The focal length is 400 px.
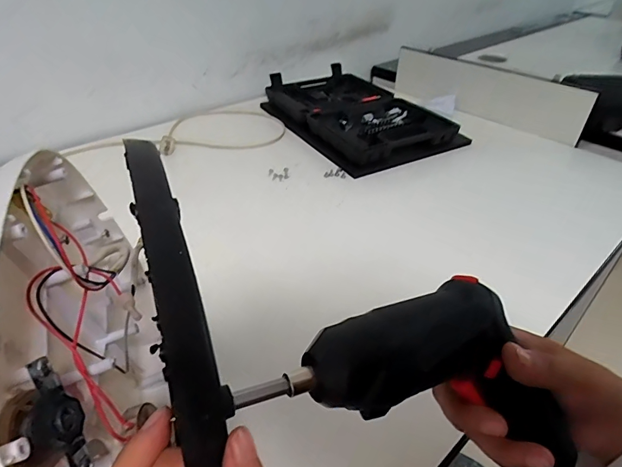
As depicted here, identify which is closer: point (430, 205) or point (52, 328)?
point (52, 328)

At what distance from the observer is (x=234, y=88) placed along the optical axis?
34.20 inches

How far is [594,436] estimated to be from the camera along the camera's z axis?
235 millimetres

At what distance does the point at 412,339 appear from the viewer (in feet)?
0.651

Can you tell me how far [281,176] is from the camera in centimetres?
59.5

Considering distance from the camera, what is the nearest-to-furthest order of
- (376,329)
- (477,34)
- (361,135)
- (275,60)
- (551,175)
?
(376,329) → (361,135) → (551,175) → (275,60) → (477,34)

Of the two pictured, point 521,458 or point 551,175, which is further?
point 551,175

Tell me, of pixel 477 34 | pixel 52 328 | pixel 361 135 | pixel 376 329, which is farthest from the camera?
pixel 477 34

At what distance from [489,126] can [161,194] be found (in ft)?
2.489

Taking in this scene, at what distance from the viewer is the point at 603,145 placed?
2.411ft

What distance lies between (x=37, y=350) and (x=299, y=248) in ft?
1.386

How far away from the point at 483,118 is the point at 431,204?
0.199 metres

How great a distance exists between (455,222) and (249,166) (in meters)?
0.451

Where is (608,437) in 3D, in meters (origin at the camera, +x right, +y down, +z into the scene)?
(0.176, 0.121, 0.236)

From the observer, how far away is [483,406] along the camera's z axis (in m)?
0.209

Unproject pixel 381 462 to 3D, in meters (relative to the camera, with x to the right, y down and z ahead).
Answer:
(0.049, 0.160, 0.278)

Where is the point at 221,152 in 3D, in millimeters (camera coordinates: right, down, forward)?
(-150, -135, 664)

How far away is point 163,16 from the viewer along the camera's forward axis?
0.708 metres

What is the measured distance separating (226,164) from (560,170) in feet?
1.900

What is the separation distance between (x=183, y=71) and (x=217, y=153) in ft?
0.710

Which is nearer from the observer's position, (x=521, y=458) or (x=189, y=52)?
(x=521, y=458)

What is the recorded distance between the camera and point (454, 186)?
74.7 cm

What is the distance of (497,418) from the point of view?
20.3 cm
